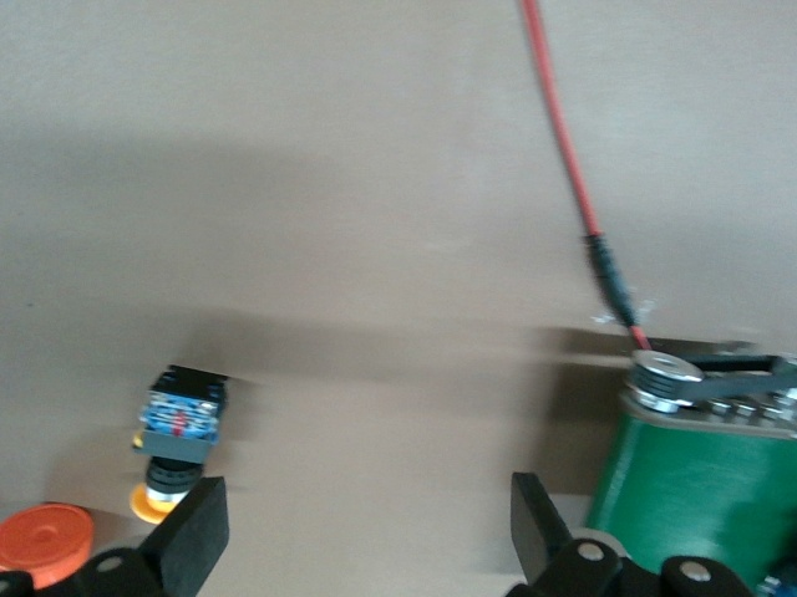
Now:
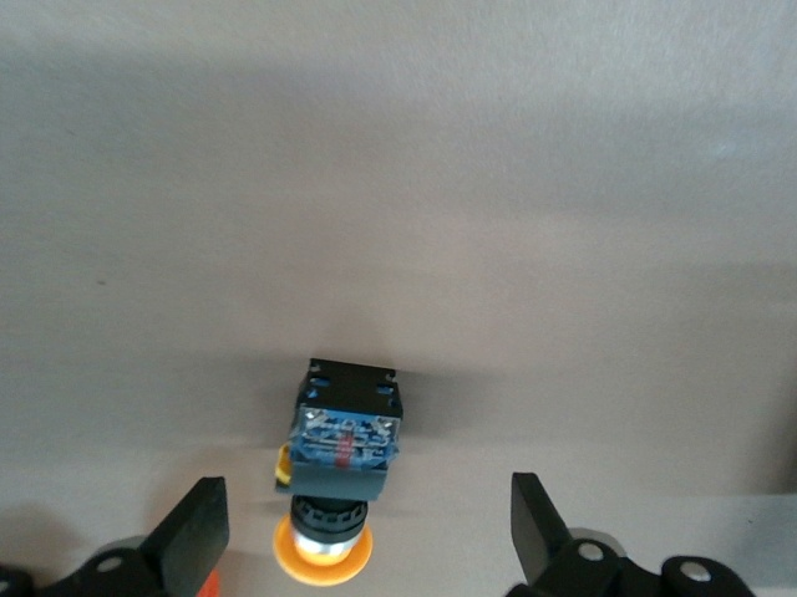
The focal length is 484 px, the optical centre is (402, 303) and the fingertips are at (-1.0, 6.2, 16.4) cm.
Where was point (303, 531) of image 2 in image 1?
[149, 483]
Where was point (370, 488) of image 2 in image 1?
[195, 452]
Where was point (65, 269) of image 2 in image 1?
[7, 294]
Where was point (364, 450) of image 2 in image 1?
[191, 424]
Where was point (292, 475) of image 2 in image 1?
[143, 440]
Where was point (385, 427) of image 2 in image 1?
[206, 408]
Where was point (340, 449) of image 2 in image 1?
[175, 422]
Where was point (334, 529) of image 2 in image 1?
[172, 482]
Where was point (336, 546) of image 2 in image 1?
[175, 496]
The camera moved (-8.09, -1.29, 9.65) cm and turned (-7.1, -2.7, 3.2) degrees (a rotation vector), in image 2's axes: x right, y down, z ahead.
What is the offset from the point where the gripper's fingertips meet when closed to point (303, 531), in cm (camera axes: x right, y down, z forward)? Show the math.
Match in image 1: (149, 483)
Lens distortion: small
Without the rotation = (149, 483) rotated by (7.1, 2.7, -3.2) degrees = (194, 426)
Shift in x = 194 - 303 = -109 px
Pixels from centre = 194 - 402 = -208 px
Depth = (focal length · move right - pixels from centre · move ahead) / shift = (484 · (-8.09) - (-208) · 9.65) / (-109) = (-3915.56 - (-2007.2)) / (-109) = -1908.36 / (-109) = 17.5 cm
Right of the camera = (x - centre x) · depth / focal length = (303 - 402) · 17.5 / 484 = -3.6 cm
Down from the camera = (y - centre y) · depth / focal length = (531 - 303) · 17.5 / 484 = 8.2 cm
Offset = (right, down, depth) - fingertips = (-3.6, 8.2, 17.5) - (-1.0, 6.2, 16.4) = (-2.6, 2.0, 1.1) cm
Between the fingers? no
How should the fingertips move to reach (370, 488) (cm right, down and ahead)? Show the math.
Match in image 1: (195, 452)
Lens distortion: small
Without the rotation = (195, 452) rotated by (7.1, 2.7, -3.2) degrees = (234, 396)
Shift in x = 234 - 370 = -136 px
Pixels from centre = 234 - 402 = -168 px
Depth = (focal length · move right - pixels from centre · move ahead) / shift = (484 · (-8.09) - (-168) · 9.65) / (-136) = (-3915.56 - (-1621.2)) / (-136) = -2294.36 / (-136) = 16.9 cm
Right of the camera = (x - centre x) · depth / focal length = (370 - 402) · 16.9 / 484 = -1.1 cm
Down from the camera = (y - centre y) · depth / focal length = (488 - 303) · 16.9 / 484 = 6.5 cm
Offset = (right, down, depth) - fingertips = (-1.1, 6.5, 16.9) - (-1.0, 6.2, 16.4) = (-0.1, 0.3, 0.5) cm
Between the fingers? yes
